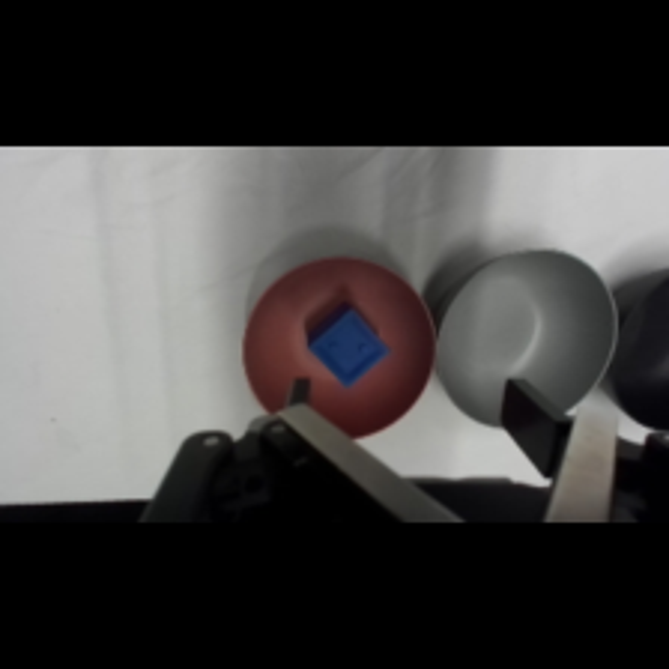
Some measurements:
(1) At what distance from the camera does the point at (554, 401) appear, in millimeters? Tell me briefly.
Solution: Seen from the camera, the point at (554, 401) lies at a depth of 379 mm.
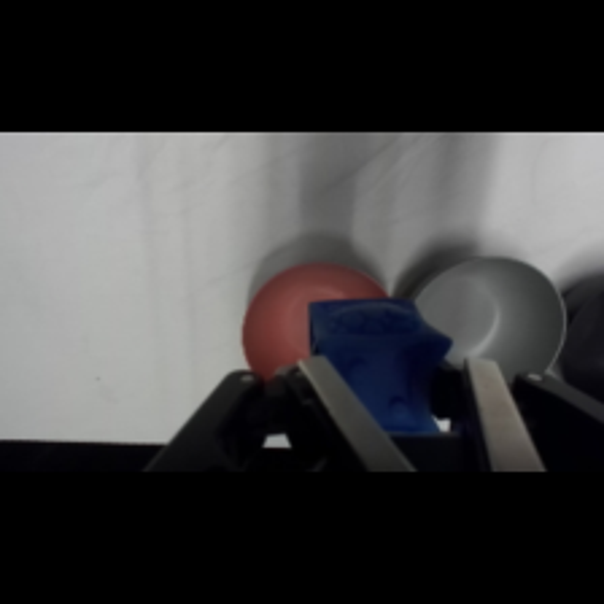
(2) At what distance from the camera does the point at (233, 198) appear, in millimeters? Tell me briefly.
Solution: Seen from the camera, the point at (233, 198) lies at a depth of 373 mm.
